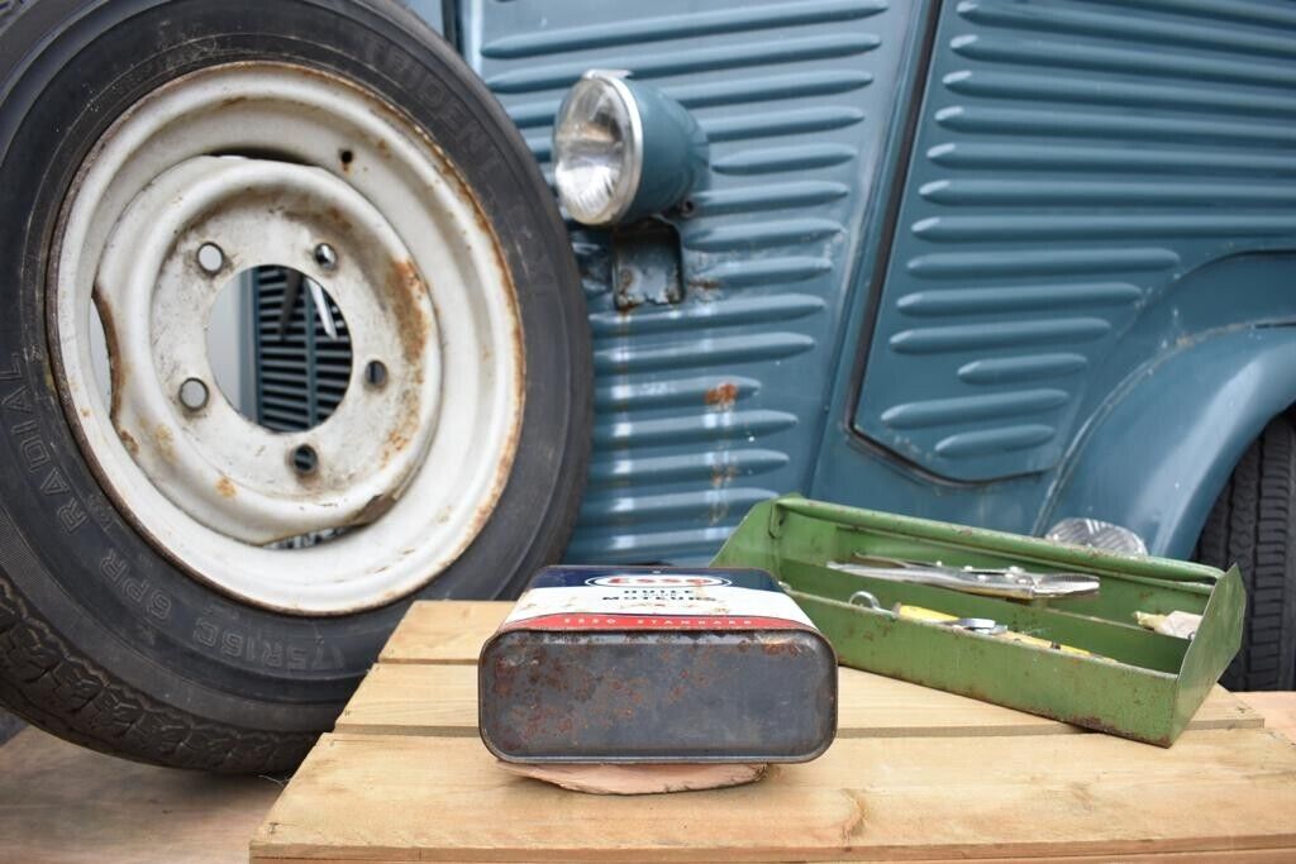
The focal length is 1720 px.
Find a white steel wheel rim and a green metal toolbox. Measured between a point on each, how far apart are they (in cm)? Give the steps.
White steel wheel rim: at (380, 291), depth ≈ 134.7 cm
Green metal toolbox: at (1001, 667), depth ≈ 106.7 cm
Offset in the image plane ≈ 49.9 cm
Depth offset = 134.7 - 106.7 = 28.0 cm
Distance = √(offset in the image plane² + depth offset²) = √(49.9² + 28.0²) = 57.2 cm
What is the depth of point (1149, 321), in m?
1.504
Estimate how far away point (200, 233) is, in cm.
125.5
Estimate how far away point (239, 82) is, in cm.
121.6
